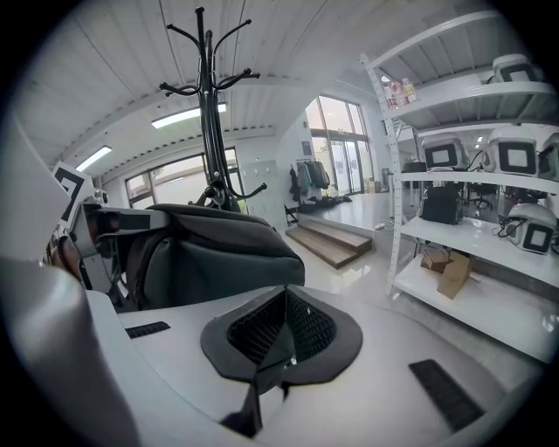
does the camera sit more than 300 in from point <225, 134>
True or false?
False.
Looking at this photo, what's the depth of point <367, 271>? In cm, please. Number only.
129.8
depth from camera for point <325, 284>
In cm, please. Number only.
132.2
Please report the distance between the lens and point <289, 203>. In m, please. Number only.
3.771
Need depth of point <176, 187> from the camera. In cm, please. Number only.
295.9
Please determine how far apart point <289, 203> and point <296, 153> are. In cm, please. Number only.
153.4
